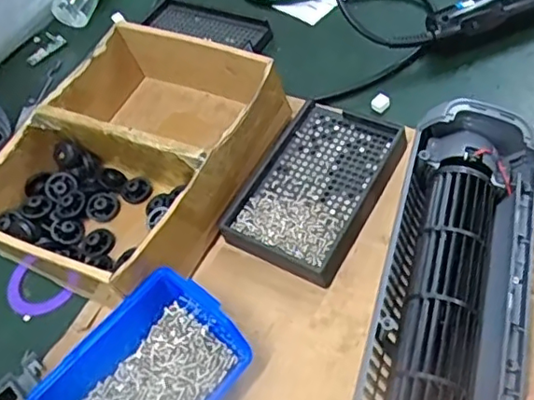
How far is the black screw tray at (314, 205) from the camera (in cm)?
45.3
